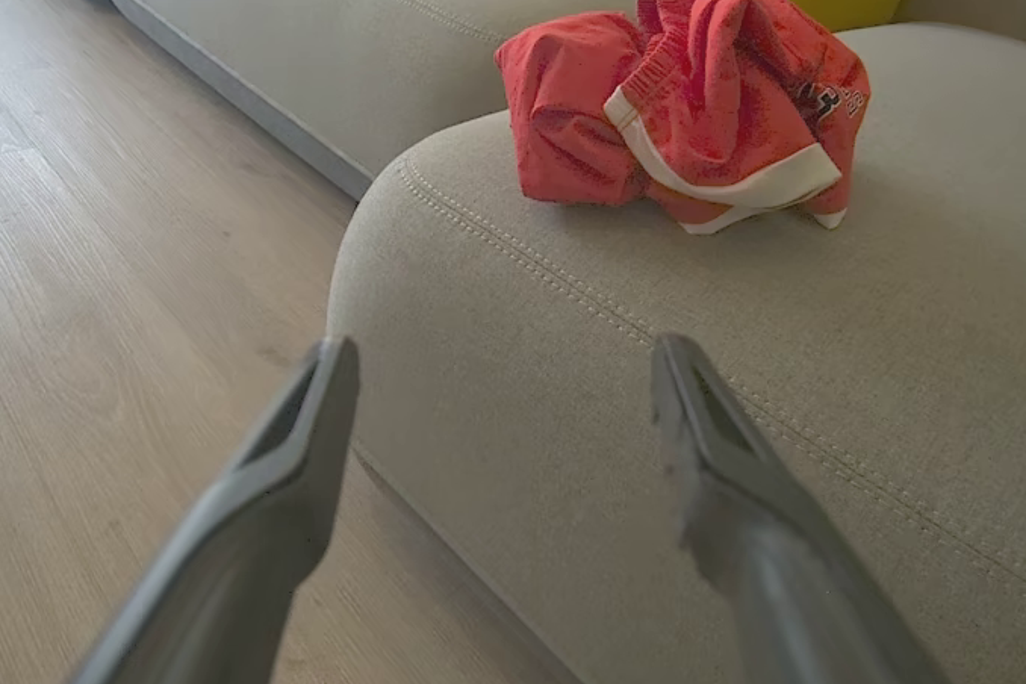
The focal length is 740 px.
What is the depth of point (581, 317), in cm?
40.5
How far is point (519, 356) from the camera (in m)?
0.42
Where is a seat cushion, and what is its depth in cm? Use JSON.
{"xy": [1004, 354], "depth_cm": 37.7}
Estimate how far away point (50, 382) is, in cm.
73.3
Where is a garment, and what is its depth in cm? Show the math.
Position in the image: (687, 108)
Endpoints: (497, 58), (855, 134)
Span in the image = √((855 - 497)² + (134 - 58)²) = 366 px
True span ≈ 21.3 cm
Depth = focal length · true span / span in the image = 740 · 21.3 / 366 = 43.1 cm
